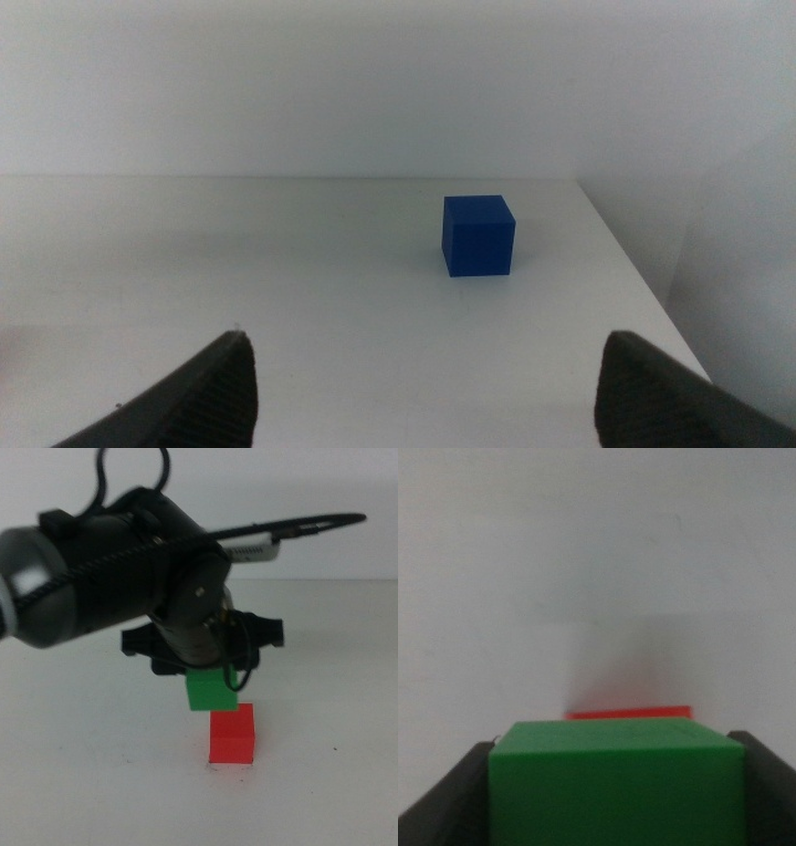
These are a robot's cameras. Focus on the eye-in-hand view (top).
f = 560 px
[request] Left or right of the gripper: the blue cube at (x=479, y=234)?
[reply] right
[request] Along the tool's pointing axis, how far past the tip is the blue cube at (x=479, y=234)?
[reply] roughly 321mm
